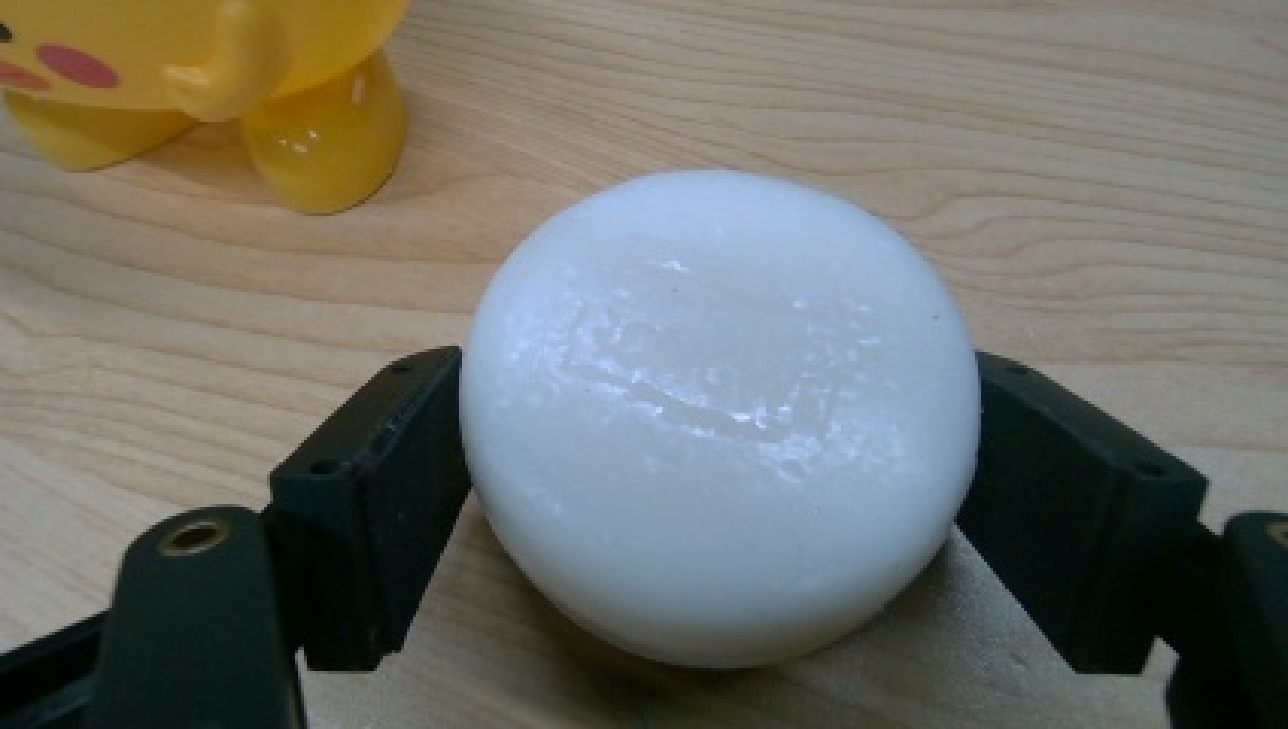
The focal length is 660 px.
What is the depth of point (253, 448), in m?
0.115
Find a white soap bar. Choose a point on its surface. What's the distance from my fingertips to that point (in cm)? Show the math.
Where the fingertips would meet: at (695, 402), depth: about 11.2 cm
White soap bar: at (721, 375), depth: about 7.1 cm
Forward = object depth - fingertip depth = 7.1 - 11.2 = -4.1 cm
Right of the fingertips: about 0.0 cm
Down from the fingertips: about -0.5 cm
Total distance = sqrt(forward^2 + right^2 + down^2) = sqrt((-4.1)^2 + 0.0^2 + (-0.5)^2) = 4.1 cm
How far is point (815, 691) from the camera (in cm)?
9.3
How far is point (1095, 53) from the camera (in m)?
0.154
